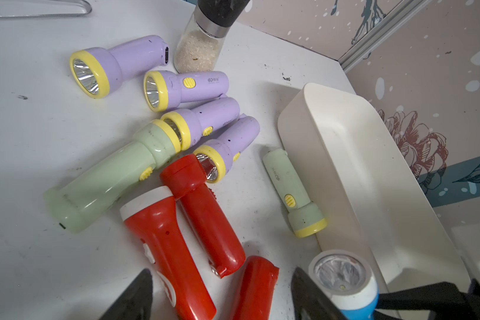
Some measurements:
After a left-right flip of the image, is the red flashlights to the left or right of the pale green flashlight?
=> Right
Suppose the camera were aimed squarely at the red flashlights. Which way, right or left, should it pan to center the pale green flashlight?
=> Right
